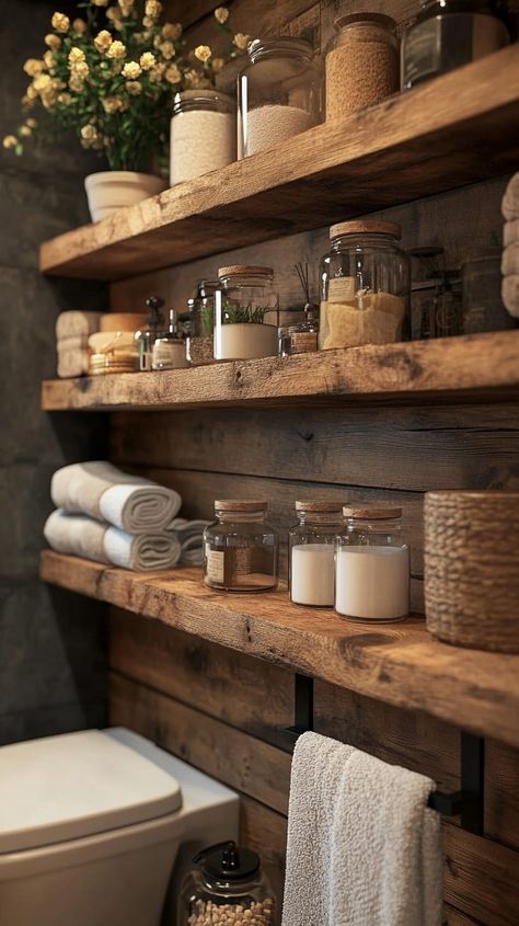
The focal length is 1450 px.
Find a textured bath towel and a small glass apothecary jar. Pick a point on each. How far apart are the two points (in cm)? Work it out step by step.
Textured bath towel: at (110, 542), depth ≈ 243.0 cm
Small glass apothecary jar: at (364, 285), depth ≈ 192.5 cm
Gap across the image ≈ 53.8 cm
Depth gap = 243.0 − 192.5 = 50.5 cm
Total distance = √(gap across the image² + depth gap²) = √(53.8² + 50.5²) = 73.8 cm
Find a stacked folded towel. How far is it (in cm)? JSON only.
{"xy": [113, 517], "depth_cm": 239.4}
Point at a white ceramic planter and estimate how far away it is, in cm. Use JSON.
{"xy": [118, 191], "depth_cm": 248.8}
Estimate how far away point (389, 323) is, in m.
1.902
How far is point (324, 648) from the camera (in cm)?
188.1
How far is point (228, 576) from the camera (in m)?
2.174
